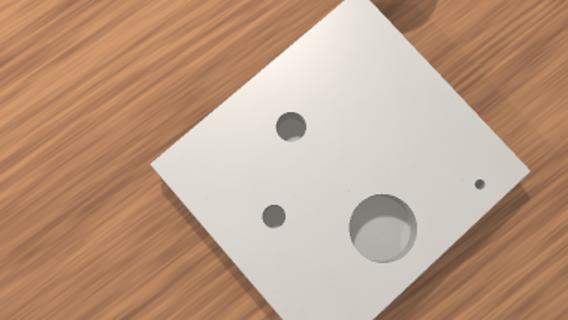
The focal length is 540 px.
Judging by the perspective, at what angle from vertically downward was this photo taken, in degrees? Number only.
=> 8
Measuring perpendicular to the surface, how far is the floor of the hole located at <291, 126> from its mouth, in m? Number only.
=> 0.020
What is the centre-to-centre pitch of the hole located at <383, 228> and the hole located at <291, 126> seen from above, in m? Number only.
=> 0.079
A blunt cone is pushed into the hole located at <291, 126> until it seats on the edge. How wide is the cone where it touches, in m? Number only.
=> 0.018
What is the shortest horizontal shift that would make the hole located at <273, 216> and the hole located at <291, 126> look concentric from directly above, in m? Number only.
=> 0.053
